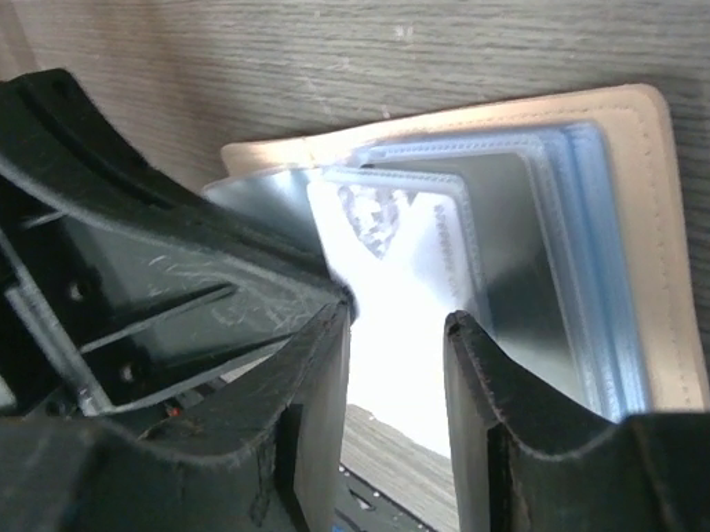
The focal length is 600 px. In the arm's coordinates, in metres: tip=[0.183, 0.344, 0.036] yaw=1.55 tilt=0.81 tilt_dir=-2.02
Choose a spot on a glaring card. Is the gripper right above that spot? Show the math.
Glaring card: pixel (394, 254)
Going straight down, the gripper lands at: (421, 301)
Gap right in the image: about -0.009 m
Gap up in the image: about 0.011 m
Image right, in the arm's axes = (cos(yaw), sin(yaw)) = (cos(1.55), sin(1.55)) = (0.021, 1.000)
Image up, in the arm's axes = (-sin(yaw), cos(yaw)) = (-1.000, 0.021)
Move = gap right * image right + gap up * image up = -0.009 * (0.021, 1.000) + 0.011 * (-1.000, 0.021) = (-0.011, -0.009) m
Target = tip + move = (0.183, 0.344) + (-0.011, -0.009) = (0.172, 0.335) m
Distance to move = sqrt((-0.011)^2 + (-0.009)^2) = 0.014 m
Lined up (within 0.02 m)? 0.014 < 0.02, so yes
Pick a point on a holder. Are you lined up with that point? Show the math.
Holder: pixel (656, 254)
Going straight down, the gripper lands at: (421, 301)
Gap right in the image: about 0.051 m
Gap up in the image: about 0.034 m
Image right, in the arm's axes = (cos(yaw), sin(yaw)) = (cos(1.55), sin(1.55)) = (0.021, 1.000)
Image up, in the arm's axes = (-sin(yaw), cos(yaw)) = (-1.000, 0.021)
Move = gap right * image right + gap up * image up = 0.051 * (0.021, 1.000) + 0.034 * (-1.000, 0.021) = (-0.033, 0.052) m
Target = tip + move = (0.183, 0.344) + (-0.033, 0.052) = (0.150, 0.396) m
Distance to move = sqrt((-0.033)^2 + 0.052^2) = 0.062 m
Lined up (within 0.02 m)? 0.062 >= 0.02, so no
